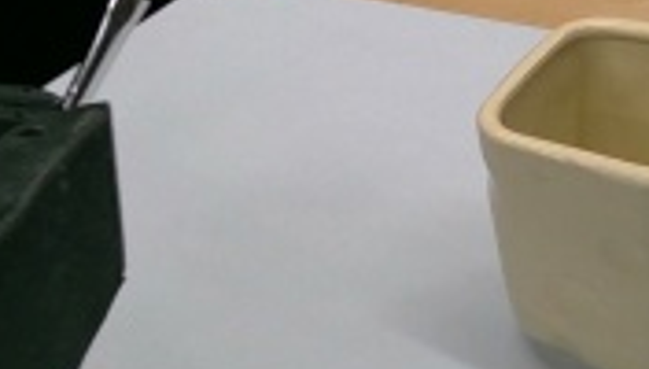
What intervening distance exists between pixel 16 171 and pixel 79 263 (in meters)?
0.012

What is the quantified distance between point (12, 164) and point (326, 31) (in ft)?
1.619

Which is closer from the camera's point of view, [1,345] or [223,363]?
[1,345]

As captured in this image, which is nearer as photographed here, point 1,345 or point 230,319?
point 1,345

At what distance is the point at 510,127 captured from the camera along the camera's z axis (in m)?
0.276

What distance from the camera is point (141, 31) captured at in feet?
2.103

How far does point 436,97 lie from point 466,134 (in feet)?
0.145

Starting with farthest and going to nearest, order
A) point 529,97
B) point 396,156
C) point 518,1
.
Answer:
1. point 518,1
2. point 396,156
3. point 529,97

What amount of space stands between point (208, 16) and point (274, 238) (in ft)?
0.916

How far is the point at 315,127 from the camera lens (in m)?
0.476

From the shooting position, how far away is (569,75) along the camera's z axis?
11.77 inches

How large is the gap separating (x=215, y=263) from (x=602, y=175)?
0.739ft

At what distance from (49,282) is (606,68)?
26.0 cm

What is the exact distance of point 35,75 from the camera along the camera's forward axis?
1409 millimetres

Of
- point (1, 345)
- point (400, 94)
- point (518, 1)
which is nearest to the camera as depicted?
point (1, 345)

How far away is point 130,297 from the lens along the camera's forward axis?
1.327 ft

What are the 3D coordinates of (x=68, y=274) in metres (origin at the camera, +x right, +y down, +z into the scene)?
(-0.026, 0.009, 0.084)

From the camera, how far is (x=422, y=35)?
1.726 feet

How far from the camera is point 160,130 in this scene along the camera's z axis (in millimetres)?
518

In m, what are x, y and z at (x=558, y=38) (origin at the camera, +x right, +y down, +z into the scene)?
(0.086, -0.053, 0.287)

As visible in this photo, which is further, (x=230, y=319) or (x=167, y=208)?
(x=167, y=208)

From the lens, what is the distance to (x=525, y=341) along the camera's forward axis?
324 millimetres

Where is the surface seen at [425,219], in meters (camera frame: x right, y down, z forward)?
(0.049, 0.016, 0.391)
